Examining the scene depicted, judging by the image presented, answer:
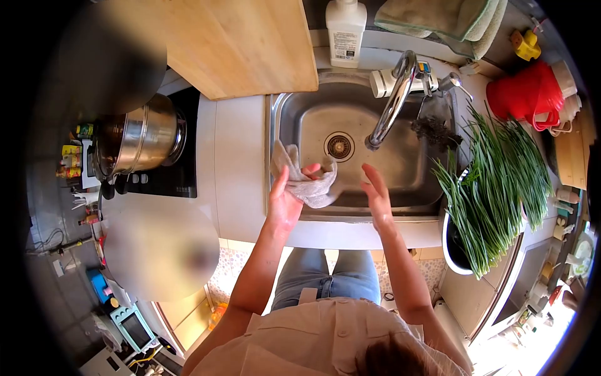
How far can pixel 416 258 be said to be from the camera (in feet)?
3.98

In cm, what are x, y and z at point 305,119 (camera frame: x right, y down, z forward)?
(-1.3, -24.2, 64.7)

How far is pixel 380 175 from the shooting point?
391 millimetres

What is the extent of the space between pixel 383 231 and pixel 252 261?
0.839ft

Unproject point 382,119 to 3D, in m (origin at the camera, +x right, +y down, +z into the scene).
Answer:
(0.103, -0.095, 0.244)

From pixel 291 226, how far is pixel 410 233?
14.25 inches

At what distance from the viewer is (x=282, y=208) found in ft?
1.08

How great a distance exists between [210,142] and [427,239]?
0.73 metres

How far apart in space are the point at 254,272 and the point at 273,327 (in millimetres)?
140

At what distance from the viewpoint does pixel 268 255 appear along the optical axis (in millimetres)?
323

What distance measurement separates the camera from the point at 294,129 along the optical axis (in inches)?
25.58

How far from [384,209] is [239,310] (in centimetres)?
32.9

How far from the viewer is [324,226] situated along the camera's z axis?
1.87 m

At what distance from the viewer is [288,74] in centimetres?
39.0

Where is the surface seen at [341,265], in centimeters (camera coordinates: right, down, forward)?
(11.5, 27.2, 63.1)

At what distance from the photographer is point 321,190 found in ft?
1.11

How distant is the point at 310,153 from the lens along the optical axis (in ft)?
2.24
